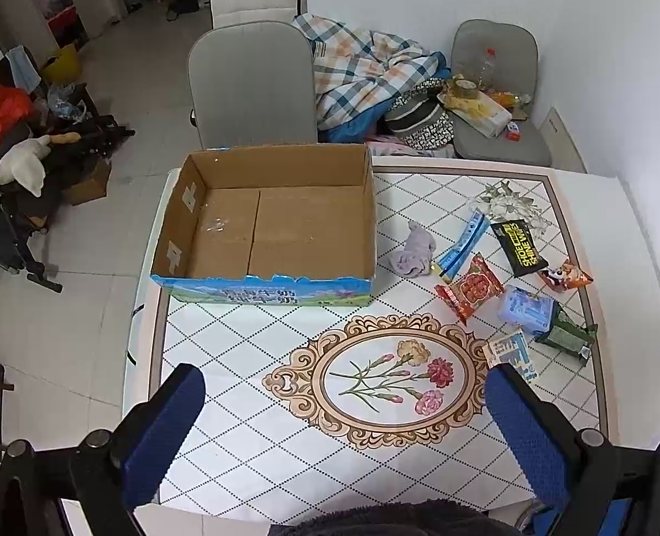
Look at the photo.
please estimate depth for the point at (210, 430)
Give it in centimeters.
45.8 cm
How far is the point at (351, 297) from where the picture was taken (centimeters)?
49.0 cm
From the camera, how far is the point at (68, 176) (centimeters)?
146.0 cm
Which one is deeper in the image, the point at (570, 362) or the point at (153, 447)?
The point at (570, 362)
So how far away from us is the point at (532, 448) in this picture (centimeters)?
7.3 cm
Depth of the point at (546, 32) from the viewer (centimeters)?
88.1 cm
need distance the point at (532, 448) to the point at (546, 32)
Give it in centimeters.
148.7 cm
